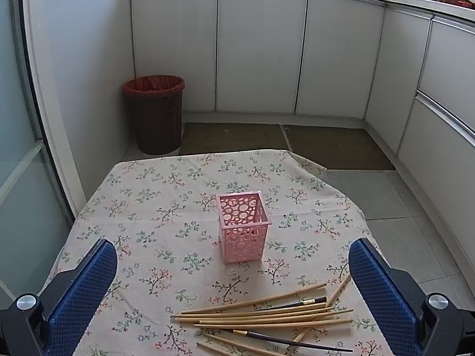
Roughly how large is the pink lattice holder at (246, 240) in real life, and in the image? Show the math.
Actual size ≈ 12.1 cm
Edge pixels: (241, 193), (248, 261)
Size in pixels = √((248 - 241)² + (261 - 193)²) = 68 px
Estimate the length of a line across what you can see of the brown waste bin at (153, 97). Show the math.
Actual size ≈ 22.8 cm
Edge pixels: (128, 114), (181, 114)
Size in pixels = 181 - 128 = 53 px
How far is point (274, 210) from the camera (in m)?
0.596
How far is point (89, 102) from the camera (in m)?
0.849
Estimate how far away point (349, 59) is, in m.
1.273
